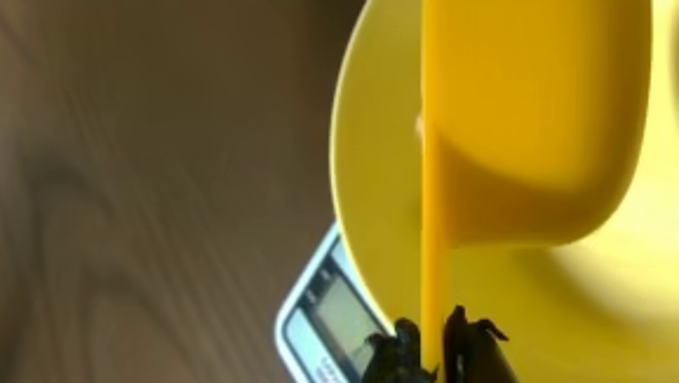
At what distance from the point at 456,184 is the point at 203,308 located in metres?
0.260

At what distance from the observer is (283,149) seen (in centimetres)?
32.1

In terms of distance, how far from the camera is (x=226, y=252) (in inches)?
13.14

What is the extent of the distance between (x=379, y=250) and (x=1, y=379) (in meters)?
0.337

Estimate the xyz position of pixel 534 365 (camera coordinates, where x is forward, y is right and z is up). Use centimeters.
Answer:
(15.9, 4.1, -3.6)

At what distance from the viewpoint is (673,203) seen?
165mm

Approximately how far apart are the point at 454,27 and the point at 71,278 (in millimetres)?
358

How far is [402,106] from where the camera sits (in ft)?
0.625

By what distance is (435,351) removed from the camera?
0.284 feet

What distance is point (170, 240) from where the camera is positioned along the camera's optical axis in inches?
14.24

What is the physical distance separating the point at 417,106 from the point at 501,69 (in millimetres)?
100

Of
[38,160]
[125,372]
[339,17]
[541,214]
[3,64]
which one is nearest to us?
[541,214]

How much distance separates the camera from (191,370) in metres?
0.336

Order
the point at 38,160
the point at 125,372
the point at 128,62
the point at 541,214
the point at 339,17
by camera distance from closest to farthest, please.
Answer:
the point at 541,214 → the point at 339,17 → the point at 125,372 → the point at 128,62 → the point at 38,160

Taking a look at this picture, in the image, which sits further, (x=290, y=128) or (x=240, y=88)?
(x=240, y=88)

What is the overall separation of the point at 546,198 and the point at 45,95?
1.392 ft

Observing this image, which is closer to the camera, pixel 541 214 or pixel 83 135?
pixel 541 214

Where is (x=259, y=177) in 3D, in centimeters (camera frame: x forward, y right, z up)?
(32.8, -3.3, 0.7)

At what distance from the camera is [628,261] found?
0.556 ft

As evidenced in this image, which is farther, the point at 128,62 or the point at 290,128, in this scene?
the point at 128,62

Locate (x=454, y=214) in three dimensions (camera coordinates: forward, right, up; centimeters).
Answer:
(9.5, 1.5, -0.3)

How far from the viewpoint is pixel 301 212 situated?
12.11 inches
